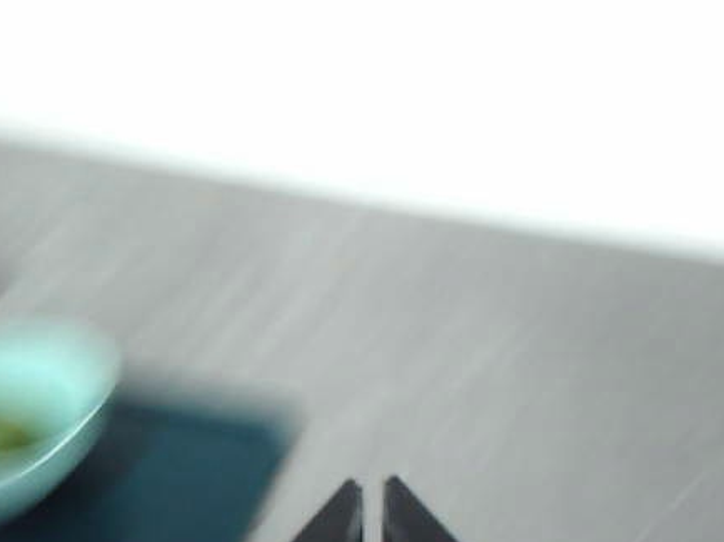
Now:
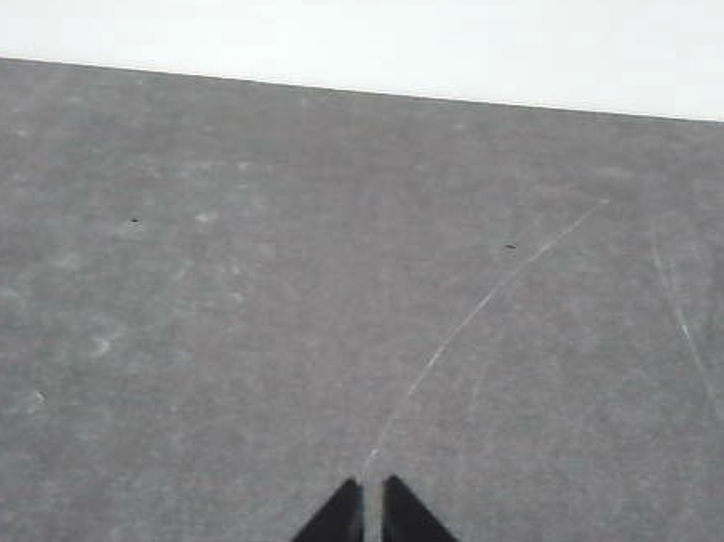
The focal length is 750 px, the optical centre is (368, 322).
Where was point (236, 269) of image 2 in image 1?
[490, 427]
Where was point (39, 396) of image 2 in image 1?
hidden
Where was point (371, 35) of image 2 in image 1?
[620, 189]
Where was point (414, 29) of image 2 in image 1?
[661, 186]
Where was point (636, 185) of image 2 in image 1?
out of view
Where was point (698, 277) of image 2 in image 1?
out of view
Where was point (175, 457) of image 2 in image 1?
out of view
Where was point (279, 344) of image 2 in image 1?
[521, 506]
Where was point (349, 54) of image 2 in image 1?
[598, 202]
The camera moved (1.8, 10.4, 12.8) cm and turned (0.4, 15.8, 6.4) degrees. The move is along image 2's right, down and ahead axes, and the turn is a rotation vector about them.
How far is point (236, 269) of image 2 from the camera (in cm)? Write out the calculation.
In image 1: (490, 427)
Lens distortion: small
Without the rotation = (490, 427) rotated by (-0.4, -15.8, -6.4) degrees = (293, 429)
Disparity in y = 429 - 269 = 160 px
Pixels from centre = 429 - 322 = 107 px
Depth = (focal length * move down - pixels from centre * move ahead) / disparity = (750 * 10.4 - 107 * 12.8) / 160 = (7800 - 1369.6) / 160 = 6430.4 / 160 = 40.2 cm
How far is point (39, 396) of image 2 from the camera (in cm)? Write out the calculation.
In image 1: hidden, so can't triangulate
Depth by eye ≈ 30.7 cm
